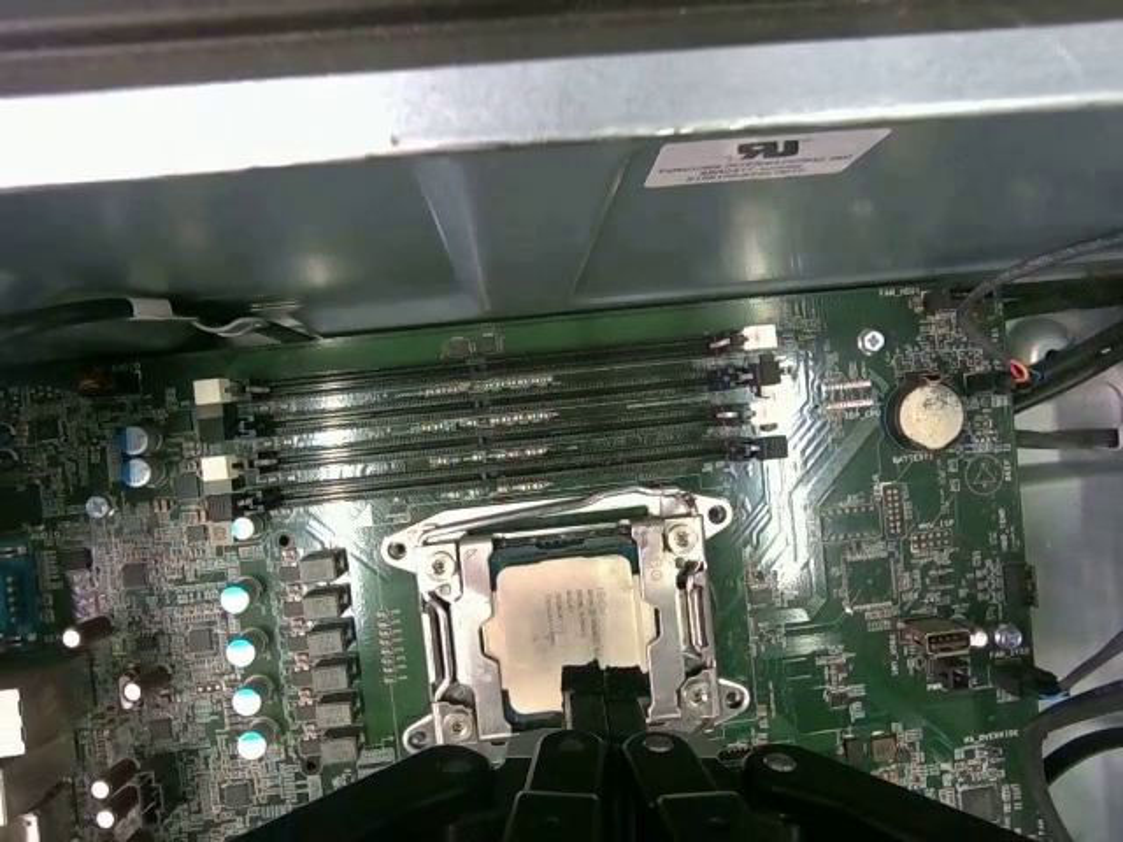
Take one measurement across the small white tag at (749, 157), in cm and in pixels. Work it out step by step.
Actual size ≈ 3.0 cm
Endpoints: (653, 165), (870, 149)
Size in the image = √((870 - 653)² + (165 - 149)²) = 218 px
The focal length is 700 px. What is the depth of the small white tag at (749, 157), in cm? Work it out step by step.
Distance from the camera = focal length × actual size / size in the image = 700 × 3.0 / 218 = 9.6 cm
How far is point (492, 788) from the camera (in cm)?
10.5
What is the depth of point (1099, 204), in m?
0.140
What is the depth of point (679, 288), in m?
0.182
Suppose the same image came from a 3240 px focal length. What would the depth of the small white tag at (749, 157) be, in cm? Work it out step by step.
Distance from the camera = focal length × actual size / size in the image = 3240 × 3.0 / 218 = 44.6 cm
